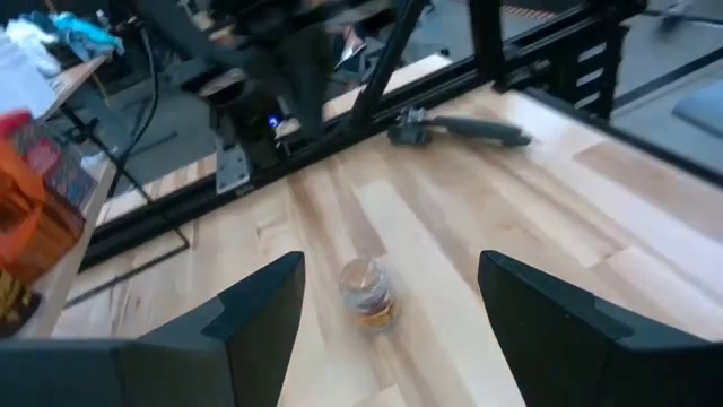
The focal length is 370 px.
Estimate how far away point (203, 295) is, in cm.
40.8
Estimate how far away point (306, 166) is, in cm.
54.2
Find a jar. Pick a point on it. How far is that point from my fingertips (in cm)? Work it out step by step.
Where the fingertips would meet: at (397, 270), depth ≈ 11.0 cm
Jar: at (365, 283), depth ≈ 28.0 cm
Ahead = object depth - fingertip depth = 28.0 - 11.0 = 17.0 cm
Right of the fingertips ≈ -0.9 cm
Down from the fingertips ≈ 3.9 cm
Straight-line distance = sqrt(ahead^2 + right^2 + down^2) = sqrt(17.0^2 + (-0.9)^2 + 3.9^2) = 17.5 cm
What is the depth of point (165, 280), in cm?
44.9
